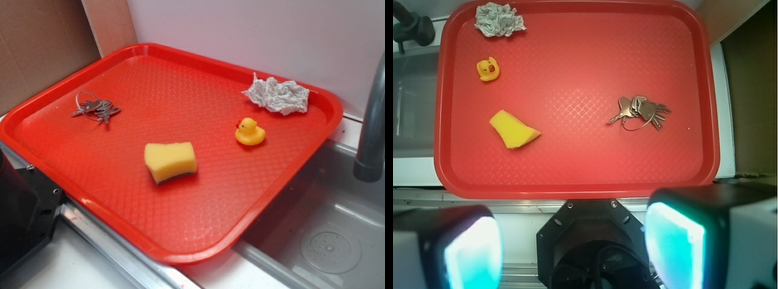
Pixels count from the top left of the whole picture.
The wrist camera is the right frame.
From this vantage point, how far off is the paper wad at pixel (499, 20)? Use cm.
roughly 26.3 centimetres
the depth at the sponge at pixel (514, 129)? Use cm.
roughly 26.2 centimetres
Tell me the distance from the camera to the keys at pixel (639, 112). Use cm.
roughly 28.3 centimetres
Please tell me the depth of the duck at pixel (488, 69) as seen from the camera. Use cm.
roughly 27.2 centimetres
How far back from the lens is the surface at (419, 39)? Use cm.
roughly 27.7 centimetres
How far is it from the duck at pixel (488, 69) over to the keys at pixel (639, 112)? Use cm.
roughly 22.3 centimetres
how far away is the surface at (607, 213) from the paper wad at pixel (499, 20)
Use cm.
roughly 30.2 centimetres
